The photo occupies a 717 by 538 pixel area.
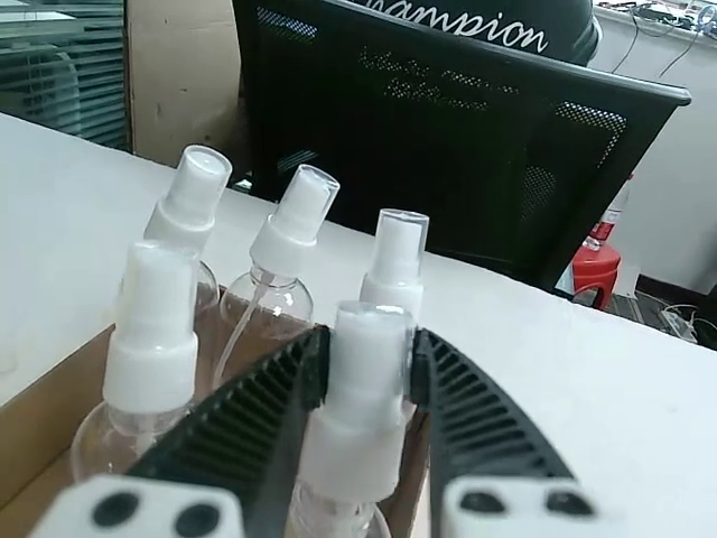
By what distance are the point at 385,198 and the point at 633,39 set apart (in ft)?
5.16

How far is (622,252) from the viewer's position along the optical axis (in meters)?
2.02

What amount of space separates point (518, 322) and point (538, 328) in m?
0.02

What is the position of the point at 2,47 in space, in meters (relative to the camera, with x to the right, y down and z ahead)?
(-0.567, -0.346, 0.779)

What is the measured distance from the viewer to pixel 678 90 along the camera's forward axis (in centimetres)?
42.1

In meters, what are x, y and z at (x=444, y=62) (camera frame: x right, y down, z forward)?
(0.068, -0.181, 0.443)

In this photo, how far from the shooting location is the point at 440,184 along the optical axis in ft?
1.84

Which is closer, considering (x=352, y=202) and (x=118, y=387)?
(x=118, y=387)

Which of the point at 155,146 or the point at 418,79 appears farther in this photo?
the point at 155,146

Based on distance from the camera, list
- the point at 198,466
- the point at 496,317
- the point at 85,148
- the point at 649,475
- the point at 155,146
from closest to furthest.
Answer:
the point at 198,466 → the point at 649,475 → the point at 496,317 → the point at 85,148 → the point at 155,146

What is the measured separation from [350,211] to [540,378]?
12.98 inches

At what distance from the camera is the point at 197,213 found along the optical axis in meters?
0.19

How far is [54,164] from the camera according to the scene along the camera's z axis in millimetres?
478

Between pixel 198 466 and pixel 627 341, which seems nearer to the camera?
pixel 198 466

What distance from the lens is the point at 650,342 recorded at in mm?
431

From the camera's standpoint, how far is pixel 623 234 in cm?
198.2

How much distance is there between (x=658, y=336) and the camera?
44.1 centimetres

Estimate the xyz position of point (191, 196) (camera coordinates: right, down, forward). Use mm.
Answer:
(-64, -27, 185)

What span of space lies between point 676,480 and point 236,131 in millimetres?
1355

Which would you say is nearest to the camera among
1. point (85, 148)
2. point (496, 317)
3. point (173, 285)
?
point (173, 285)

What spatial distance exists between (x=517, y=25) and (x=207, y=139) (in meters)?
0.88

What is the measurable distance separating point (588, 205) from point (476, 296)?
198 mm

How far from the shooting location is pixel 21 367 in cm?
27.2
